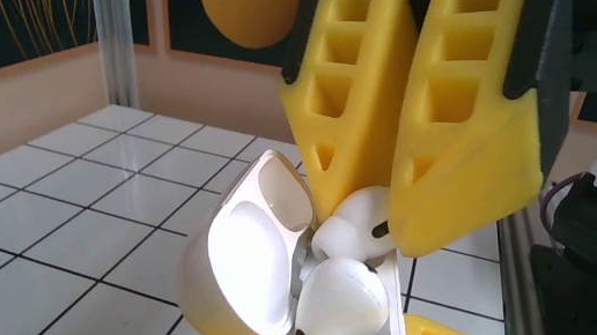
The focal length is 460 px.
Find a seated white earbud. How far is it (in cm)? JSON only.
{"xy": [343, 311], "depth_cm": 7.4}
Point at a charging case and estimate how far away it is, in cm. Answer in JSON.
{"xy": [242, 258], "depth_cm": 7.4}
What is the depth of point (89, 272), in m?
0.465
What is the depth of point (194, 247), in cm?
7.1
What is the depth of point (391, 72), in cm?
11.0
